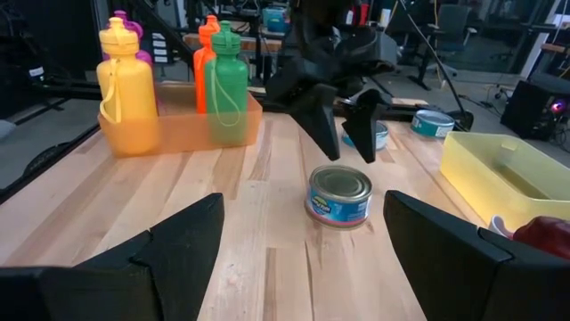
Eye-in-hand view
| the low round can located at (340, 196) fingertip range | 24.6 cm |
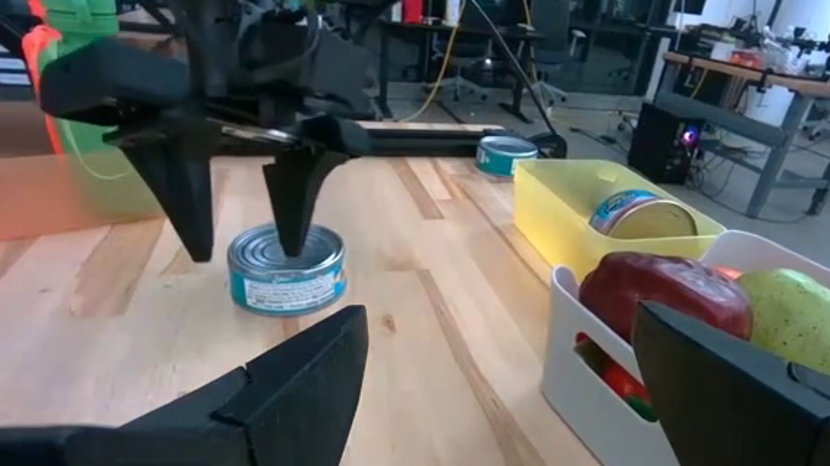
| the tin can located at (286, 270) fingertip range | 26.1 cm |
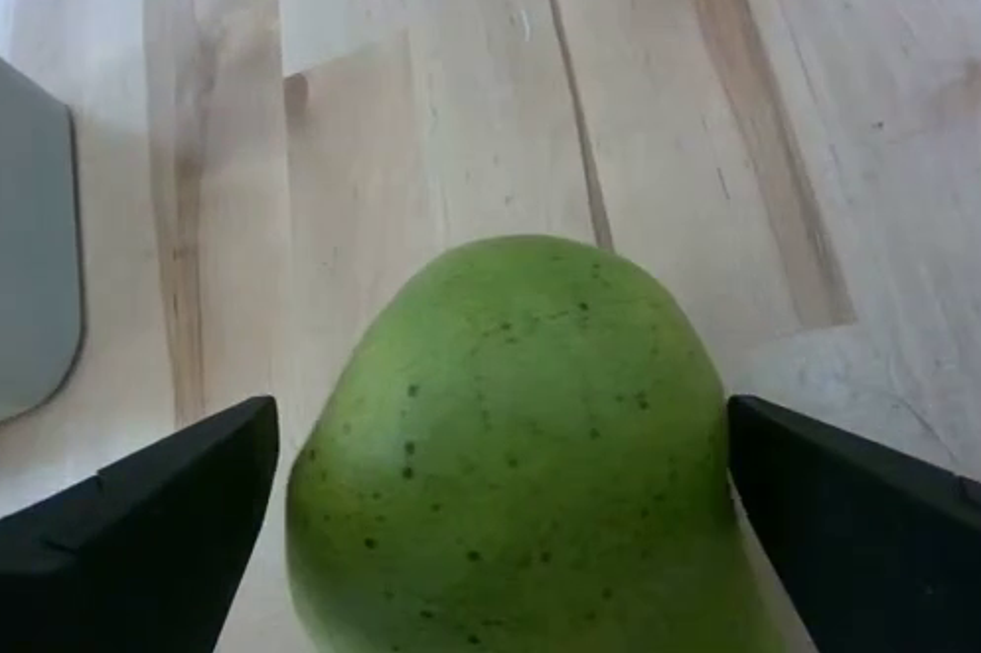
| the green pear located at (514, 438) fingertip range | 2.5 cm |
